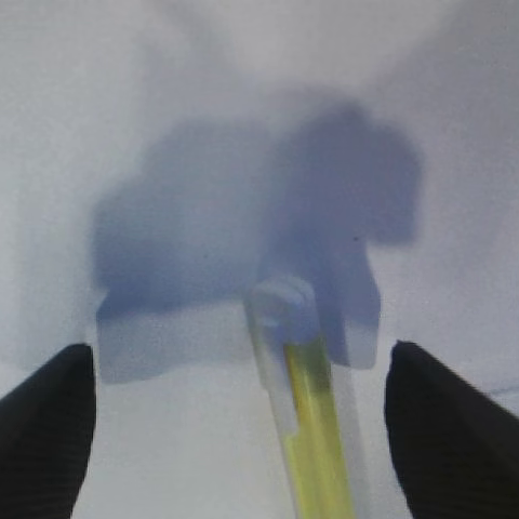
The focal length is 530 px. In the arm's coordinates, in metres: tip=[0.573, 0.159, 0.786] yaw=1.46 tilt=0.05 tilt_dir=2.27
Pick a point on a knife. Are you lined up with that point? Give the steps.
Knife: pixel (309, 423)
Where the gripper would land: (239, 358)
Error right in the picture ≈ 0.015 m
Error up in the picture ≈ -0.010 m
Picture right, in the arm's axes = (cos(yaw), sin(yaw)) = (cos(1.46), sin(1.46)) = (0.111, 0.994)
Picture up, in the arm's axes = (-sin(yaw), cos(yaw)) = (-0.994, 0.111)
Move = error right × picture right + error up × picture up = 0.015 × (0.111, 0.994) + (-0.010) × (-0.994, 0.111) = (0.012, 0.014) m
Goal = tip + move = (0.573, 0.159) + (0.012, 0.014) = (0.585, 0.173) m
Distance to move = √(0.012² + 0.014²) = 0.018 m
Lined up (within 0.02 m)? 0.018 < 0.02, so yes
